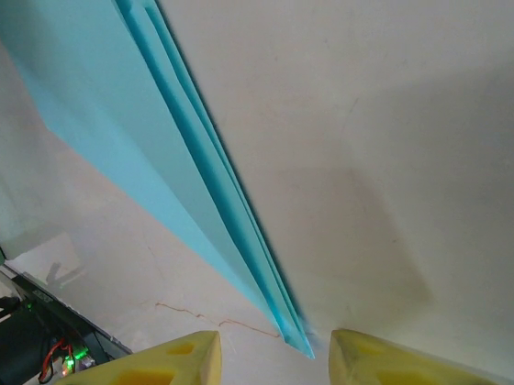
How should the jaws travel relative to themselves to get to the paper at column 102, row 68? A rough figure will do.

5 cm to the left, 7 cm up and 4 cm forward, relative to the hand.

